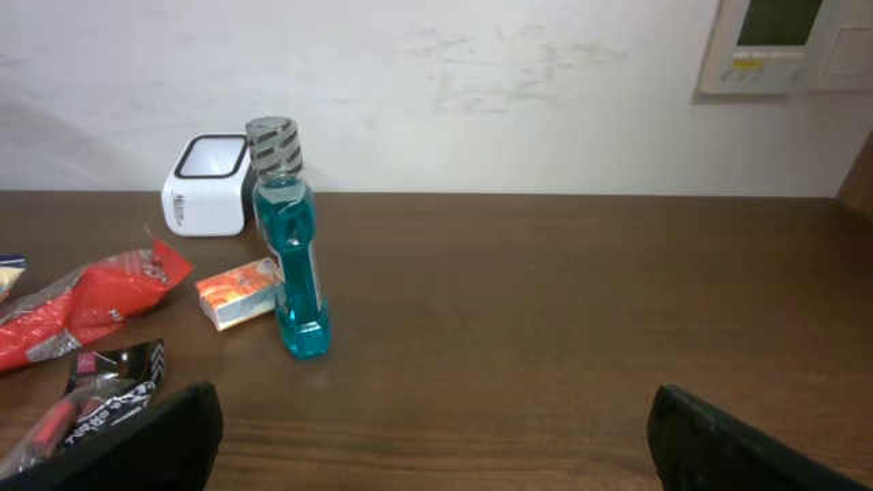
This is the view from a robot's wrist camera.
Would a small move of the gripper to the camera's left take it farther from the bottle seen at (283, 198)?
a: no b: yes
a
If every pixel's y were replaced by height minus y, which side would the red bag seen at (56, 319) land on, right or left?
a: right b: left
b
